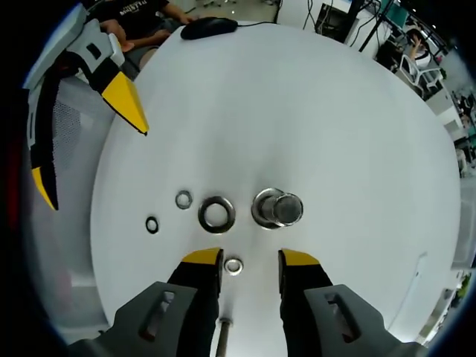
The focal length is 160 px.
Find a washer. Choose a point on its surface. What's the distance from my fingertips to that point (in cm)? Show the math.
Where the fingertips would meet: at (247, 253), depth ≈ 12.5 cm
Washer: at (217, 200), depth ≈ 14.5 cm
Forward = object depth − fingertip depth = 14.5 − 12.5 = 2.0 cm
Right of the fingertips ≈ -2.8 cm
Down from the fingertips ≈ -4.4 cm
Straight-line distance = √(forward² + right² + down²) = √(2.0² + (-2.8)² + (-4.4)²) = 5.6 cm
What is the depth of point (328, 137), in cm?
15.4
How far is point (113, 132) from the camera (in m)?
0.164
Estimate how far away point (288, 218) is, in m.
0.079
